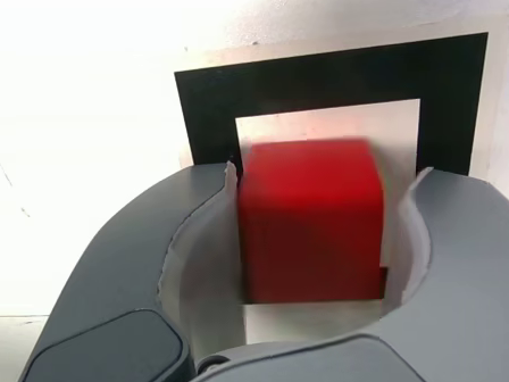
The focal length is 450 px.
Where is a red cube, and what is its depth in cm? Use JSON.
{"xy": [310, 196], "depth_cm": 11.9}
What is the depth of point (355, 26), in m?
0.134
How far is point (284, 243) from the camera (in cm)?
12.1
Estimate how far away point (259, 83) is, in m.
0.147
